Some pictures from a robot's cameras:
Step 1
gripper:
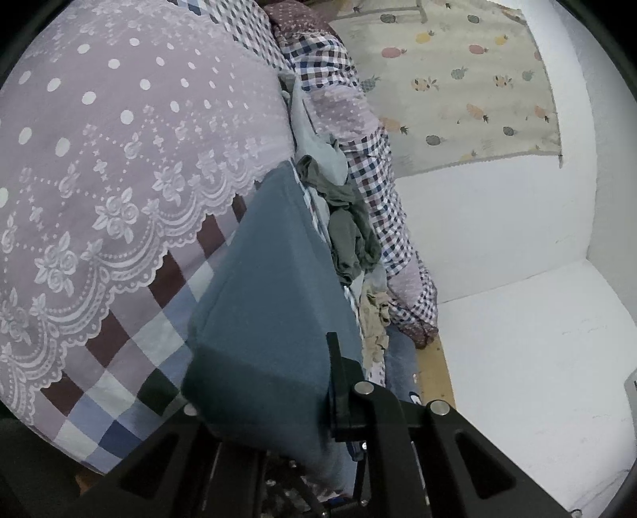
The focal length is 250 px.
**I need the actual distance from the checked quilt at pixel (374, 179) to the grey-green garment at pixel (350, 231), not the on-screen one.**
That's roughly 17.3 inches.

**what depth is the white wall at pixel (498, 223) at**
53.0 inches, roughly.

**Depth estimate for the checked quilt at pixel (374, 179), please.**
Roughly 34.5 inches from the viewpoint.

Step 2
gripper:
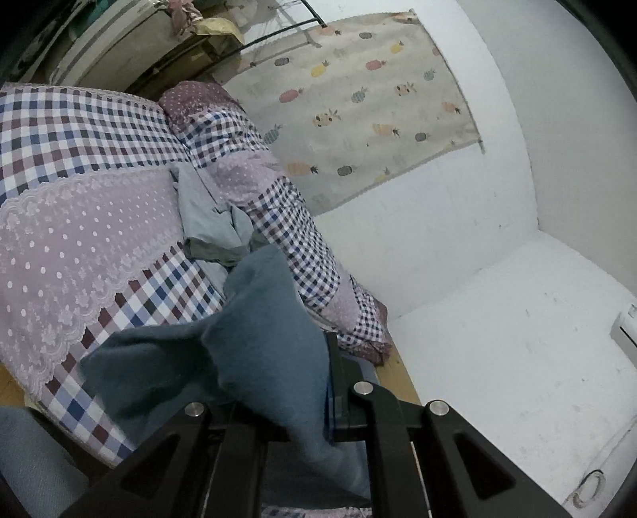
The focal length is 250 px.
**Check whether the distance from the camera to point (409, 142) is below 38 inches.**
no

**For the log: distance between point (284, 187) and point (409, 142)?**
Somewhere around 35.8 inches.

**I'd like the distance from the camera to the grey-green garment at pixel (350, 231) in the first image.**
It's 22.2 inches away.

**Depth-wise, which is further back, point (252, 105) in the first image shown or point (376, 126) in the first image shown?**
The more distant is point (376, 126) in the first image shown.

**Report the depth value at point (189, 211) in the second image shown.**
It's about 24.6 inches away.

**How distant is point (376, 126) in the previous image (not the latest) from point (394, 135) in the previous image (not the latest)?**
Around 17.3 inches, point to point.

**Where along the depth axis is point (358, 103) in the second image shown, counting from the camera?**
About 47.7 inches.

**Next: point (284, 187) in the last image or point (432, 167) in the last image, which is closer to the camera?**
I'd say point (284, 187) in the last image.

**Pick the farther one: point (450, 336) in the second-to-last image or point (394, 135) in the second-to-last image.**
Point (450, 336) in the second-to-last image is further away.

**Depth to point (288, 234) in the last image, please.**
42.7 inches or so.

